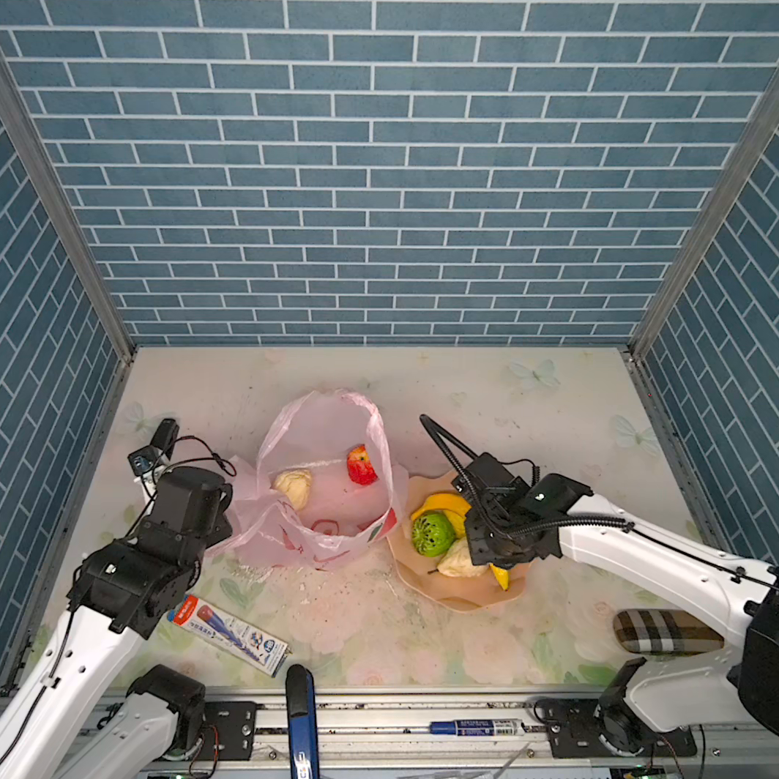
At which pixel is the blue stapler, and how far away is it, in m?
(303, 740), 0.713 m
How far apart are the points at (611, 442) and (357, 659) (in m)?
0.652
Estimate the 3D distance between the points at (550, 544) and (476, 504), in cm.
11.6
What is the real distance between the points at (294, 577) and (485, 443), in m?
0.448
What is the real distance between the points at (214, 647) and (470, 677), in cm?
38.9
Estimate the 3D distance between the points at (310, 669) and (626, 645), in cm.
47.5
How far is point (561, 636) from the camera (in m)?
0.847
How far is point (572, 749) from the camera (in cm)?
74.0
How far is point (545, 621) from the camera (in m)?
0.855
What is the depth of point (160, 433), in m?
1.048
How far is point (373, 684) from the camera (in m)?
0.796
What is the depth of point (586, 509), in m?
0.572
